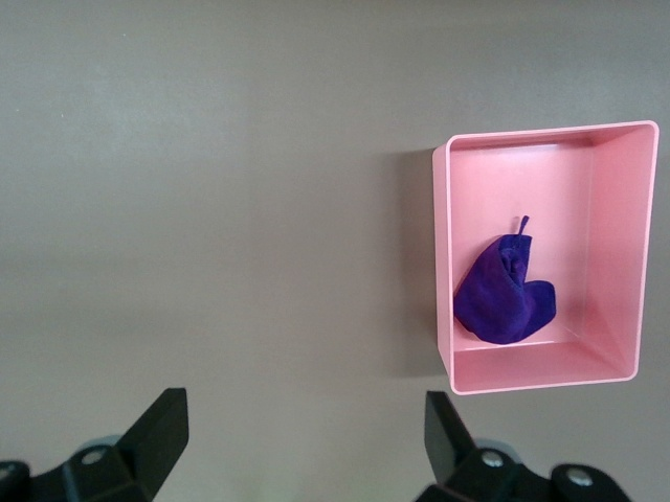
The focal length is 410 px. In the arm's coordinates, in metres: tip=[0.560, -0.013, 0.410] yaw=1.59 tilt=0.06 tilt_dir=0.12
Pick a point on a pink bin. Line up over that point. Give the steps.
Pink bin: pixel (445, 261)
Where the gripper would land: (325, 242)
Gap right in the picture ~ 0.152 m
Gap up in the picture ~ -0.016 m
Picture right, in the arm's axes = (cos(yaw), sin(yaw)) = (cos(1.59), sin(1.59)) = (-0.019, 1.000)
Picture up, in the arm's axes = (-sin(yaw), cos(yaw)) = (-1.000, -0.019)
Move = gap right * picture right + gap up * picture up = 0.152 * (-0.019, 1.000) + (-0.016) * (-1.000, -0.019) = (0.013, 0.152) m
New position = tip + move = (0.560, -0.013) + (0.013, 0.152) = (0.573, 0.139) m
Distance to move = sqrt(0.013**2 + 0.152**2) = 0.153 m
Lined up before the move (within 0.02 m)? 0.153 >= 0.02, so no
